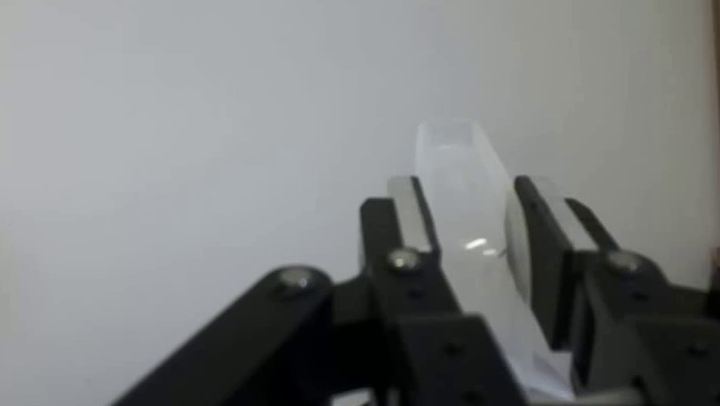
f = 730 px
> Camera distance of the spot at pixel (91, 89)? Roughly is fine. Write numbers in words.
Seven hundred seventeen millimetres
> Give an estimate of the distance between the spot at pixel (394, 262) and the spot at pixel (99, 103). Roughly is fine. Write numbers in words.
Six hundred sixty-three millimetres
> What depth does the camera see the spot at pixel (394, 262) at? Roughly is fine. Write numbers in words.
One hundred twenty-nine millimetres
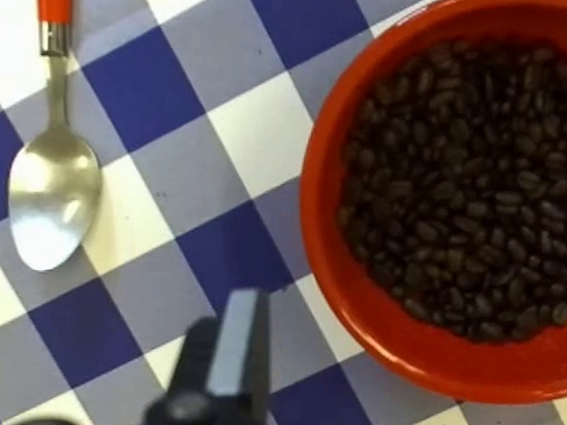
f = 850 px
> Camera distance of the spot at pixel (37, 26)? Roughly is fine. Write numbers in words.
Three hundred ninety-one millimetres
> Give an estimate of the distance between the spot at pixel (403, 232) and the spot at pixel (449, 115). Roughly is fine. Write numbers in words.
Fifty-four millimetres
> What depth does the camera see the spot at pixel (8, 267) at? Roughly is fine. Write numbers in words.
Four hundred twenty-six millimetres
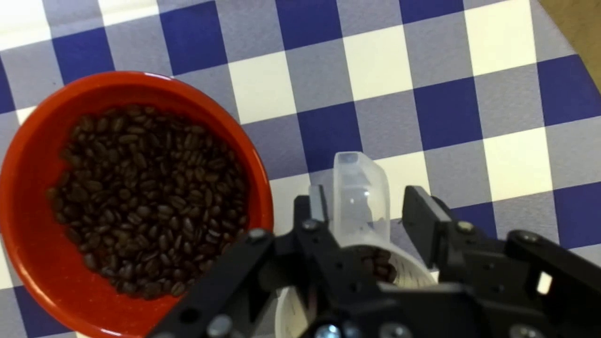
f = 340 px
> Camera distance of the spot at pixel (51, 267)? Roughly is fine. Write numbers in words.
Two hundred twenty-four millimetres
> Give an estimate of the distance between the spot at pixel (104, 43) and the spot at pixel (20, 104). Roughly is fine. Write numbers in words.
Eighty-one millimetres
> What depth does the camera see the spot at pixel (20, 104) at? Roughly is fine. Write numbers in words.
Two hundred sixty millimetres
